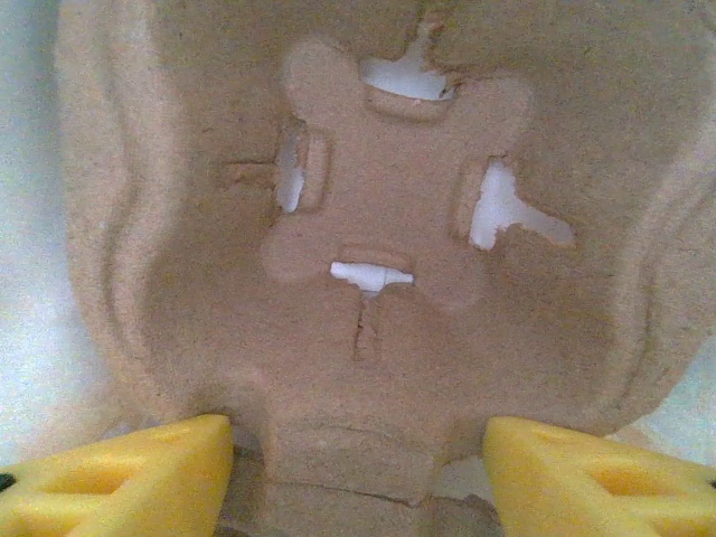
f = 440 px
the brown pulp cup carrier at 382,224 depth estimate = 11.0 centimetres.
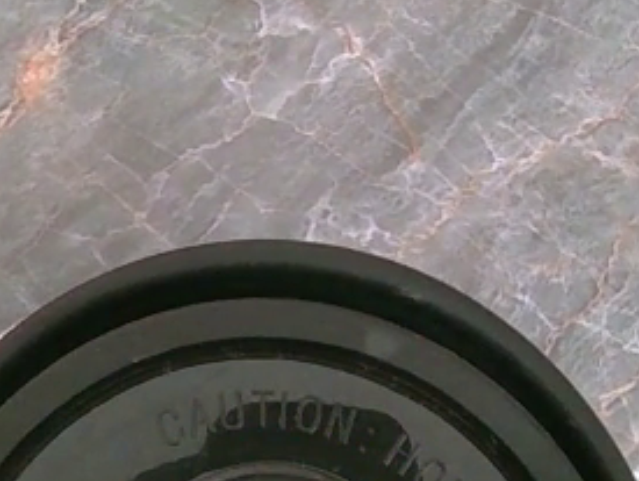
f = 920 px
the takeout coffee at 259,465 depth estimate = 8.6 centimetres.
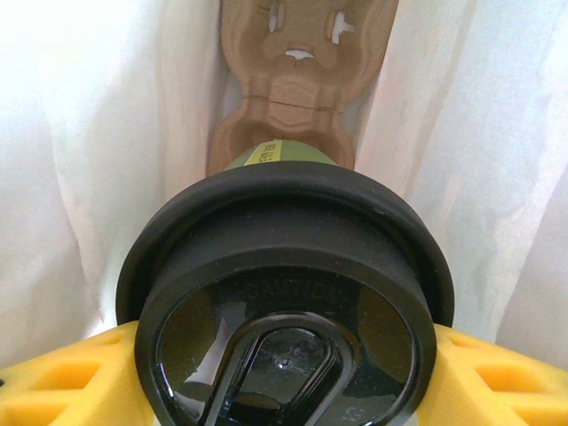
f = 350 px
the surface at 363,392 depth estimate = 8.1 centimetres.
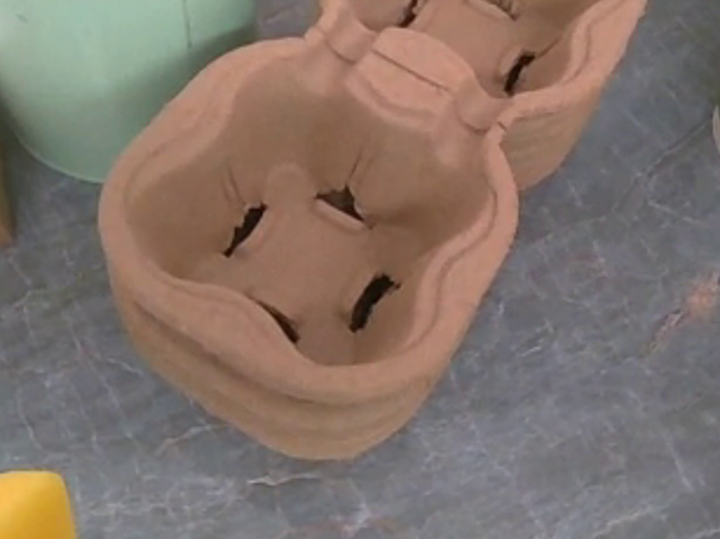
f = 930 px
the surface at 451,401 depth estimate = 33.9 centimetres.
